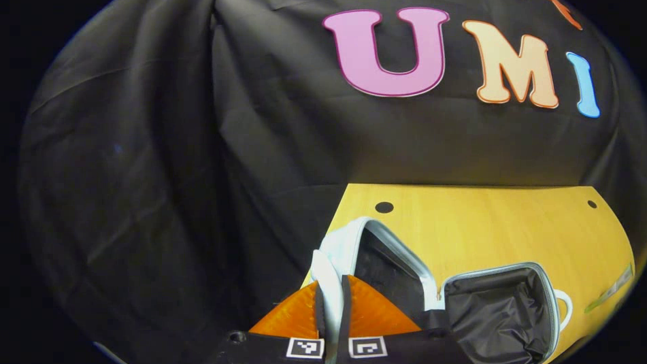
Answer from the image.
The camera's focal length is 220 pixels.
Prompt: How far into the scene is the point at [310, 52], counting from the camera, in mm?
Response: 242

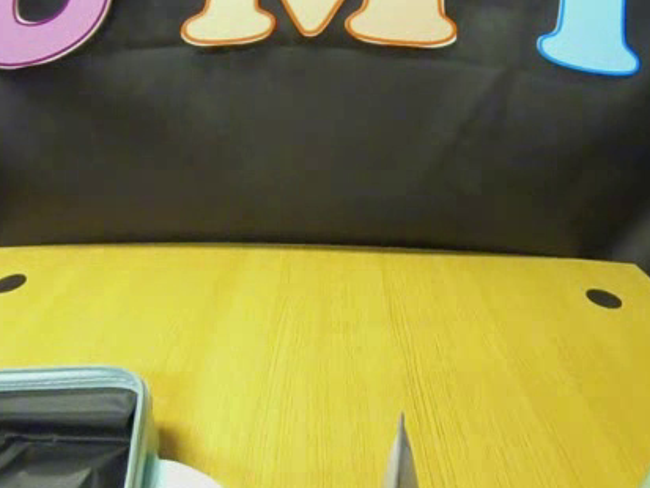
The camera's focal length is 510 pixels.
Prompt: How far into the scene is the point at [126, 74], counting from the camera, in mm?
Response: 619

